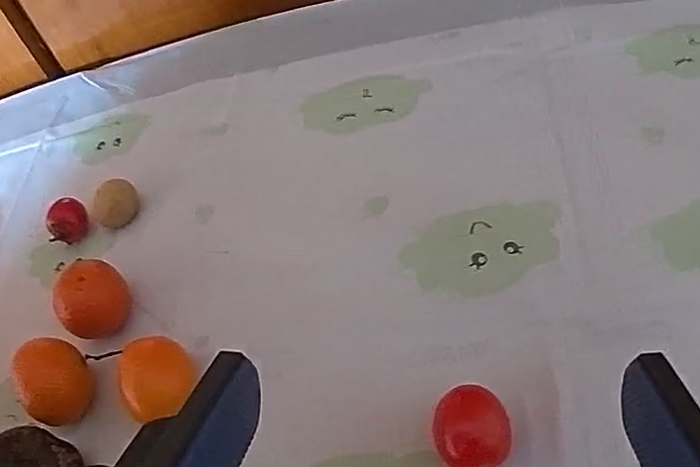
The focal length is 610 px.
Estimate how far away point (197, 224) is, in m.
0.30
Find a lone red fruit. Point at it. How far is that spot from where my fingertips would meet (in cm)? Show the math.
Where the fingertips would meet: pixel (444, 361), depth ≈ 12.9 cm
Lone red fruit: pixel (473, 429), depth ≈ 18.9 cm
Ahead = object depth − fingertip depth = 18.9 − 12.9 = 6.0 cm
Right of the fingertips ≈ 1.0 cm
Down from the fingertips ≈ 4.1 cm
Total distance = √(ahead² + right² + down²) = √(6.0² + 1.0² + 4.1²) = 7.3 cm
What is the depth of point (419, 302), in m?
0.24
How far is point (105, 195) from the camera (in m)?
0.30
